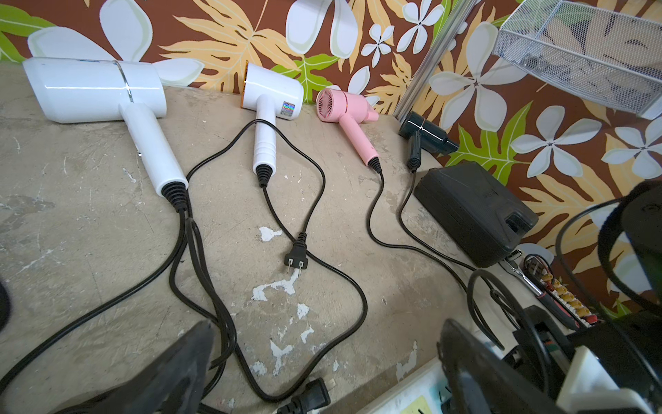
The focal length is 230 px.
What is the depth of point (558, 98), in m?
0.499
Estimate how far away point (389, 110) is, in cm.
80.4
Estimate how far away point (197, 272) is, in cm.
22.8
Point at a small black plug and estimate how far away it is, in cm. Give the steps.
Position in the image: (295, 257)
Edge pixels: (295, 267), (300, 233)
Size in pixels = sqrt((300 - 295)^2 + (267 - 233)^2) = 34 px
Actual size: about 4.3 cm
Depth = focal length * actual size / size in pixels = 230 * 4.3 / 34 = 29.1 cm
